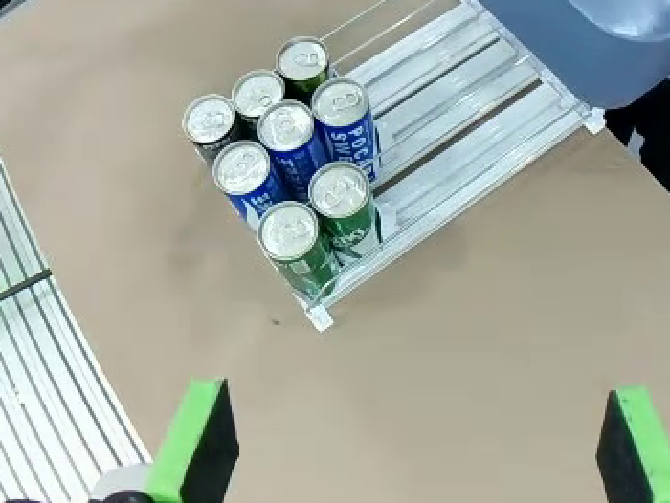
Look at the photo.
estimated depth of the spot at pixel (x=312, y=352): 67.6 centimeters
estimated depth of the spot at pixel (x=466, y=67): 74.7 centimeters
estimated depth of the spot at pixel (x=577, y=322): 64.2 centimeters
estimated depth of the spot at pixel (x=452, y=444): 62.6 centimeters
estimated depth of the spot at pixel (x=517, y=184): 69.8 centimeters
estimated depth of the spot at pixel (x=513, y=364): 64.1 centimeters
